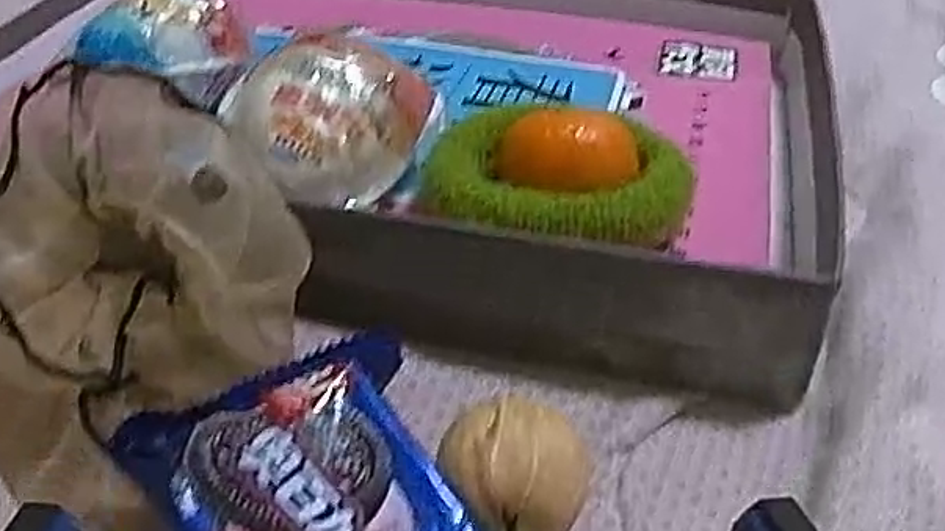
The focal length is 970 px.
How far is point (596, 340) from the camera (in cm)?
23.4
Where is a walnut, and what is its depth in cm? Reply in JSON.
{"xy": [516, 448], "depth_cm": 19.2}
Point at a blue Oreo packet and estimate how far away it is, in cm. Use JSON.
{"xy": [317, 516], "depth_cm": 18.5}
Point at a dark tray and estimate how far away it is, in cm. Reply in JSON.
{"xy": [583, 320], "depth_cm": 23.2}
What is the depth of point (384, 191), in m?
0.27
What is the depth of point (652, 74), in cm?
36.5
